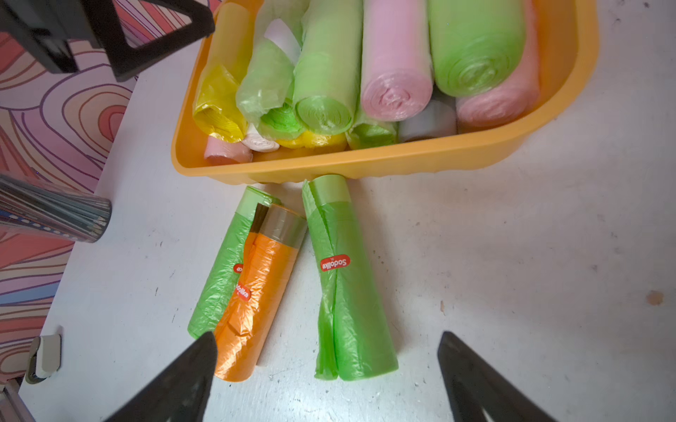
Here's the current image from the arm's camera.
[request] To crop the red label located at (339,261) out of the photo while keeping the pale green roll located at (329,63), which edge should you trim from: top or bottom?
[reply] bottom
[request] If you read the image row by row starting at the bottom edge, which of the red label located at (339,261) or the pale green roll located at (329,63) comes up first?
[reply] the red label
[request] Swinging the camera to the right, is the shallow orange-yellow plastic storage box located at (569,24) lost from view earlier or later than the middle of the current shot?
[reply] later
